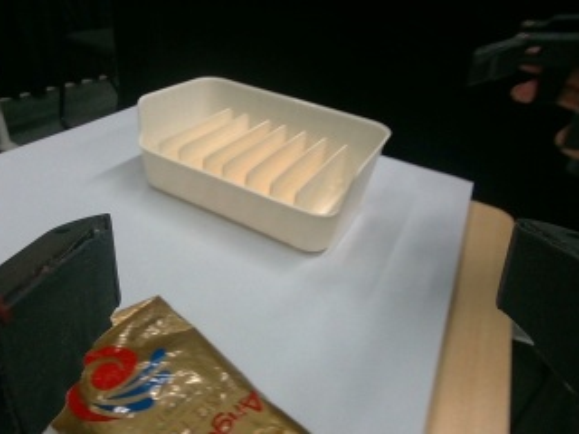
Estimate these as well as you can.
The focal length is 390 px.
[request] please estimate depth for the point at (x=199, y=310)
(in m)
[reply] It's roughly 0.30 m from the lens.
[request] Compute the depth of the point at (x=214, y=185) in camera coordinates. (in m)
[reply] 0.37 m, roughly.
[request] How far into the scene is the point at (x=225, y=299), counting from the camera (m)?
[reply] Somewhere near 0.31 m.
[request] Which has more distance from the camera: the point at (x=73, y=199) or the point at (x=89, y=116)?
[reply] I'd go with the point at (x=89, y=116).
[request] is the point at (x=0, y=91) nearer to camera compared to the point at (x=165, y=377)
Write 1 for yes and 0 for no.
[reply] 0
